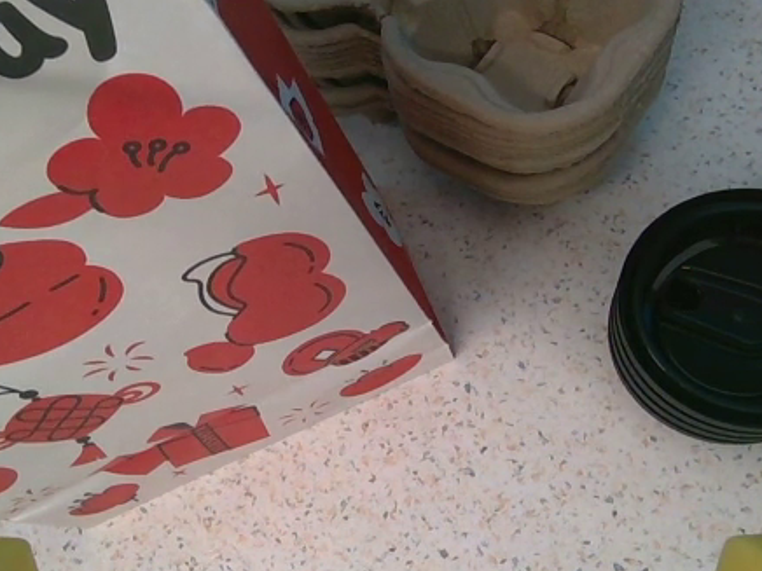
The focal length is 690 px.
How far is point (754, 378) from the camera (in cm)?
24.5
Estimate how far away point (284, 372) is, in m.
0.266
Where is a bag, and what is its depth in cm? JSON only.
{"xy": [107, 259], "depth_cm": 17.1}
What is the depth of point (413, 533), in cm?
30.1
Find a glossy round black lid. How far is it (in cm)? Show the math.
Position in the image: (755, 309)
Edge pixels: (754, 191), (754, 440)
Size in the image = 440 − 191 = 249 px
True size ≈ 9.1 cm
Distance from the camera = focal length × true size ÷ size in the image = 690 × 9.1 ÷ 249 = 25.2 cm
